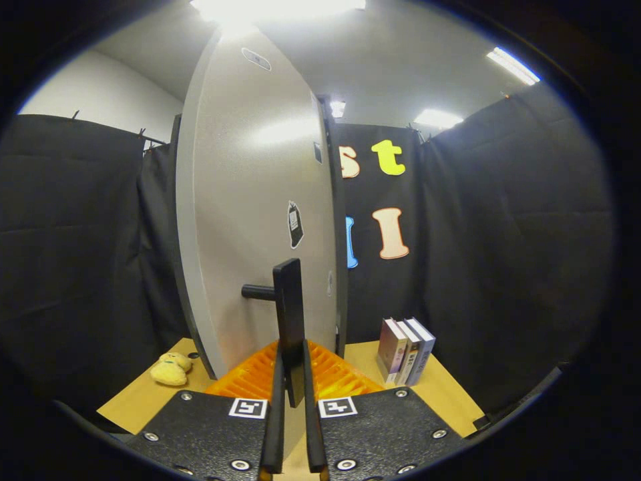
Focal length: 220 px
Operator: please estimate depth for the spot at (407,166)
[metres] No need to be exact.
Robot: I'd say 1.33m.
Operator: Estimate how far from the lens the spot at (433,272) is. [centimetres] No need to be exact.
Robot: It's about 120cm away.
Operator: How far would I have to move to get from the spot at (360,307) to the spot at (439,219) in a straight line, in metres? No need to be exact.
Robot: They're about 0.79m apart.
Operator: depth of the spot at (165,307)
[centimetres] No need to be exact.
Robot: Roughly 84cm.
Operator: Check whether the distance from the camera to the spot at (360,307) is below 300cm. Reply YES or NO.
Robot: YES
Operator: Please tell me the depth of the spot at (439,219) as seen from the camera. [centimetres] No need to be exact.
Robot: Around 119cm.
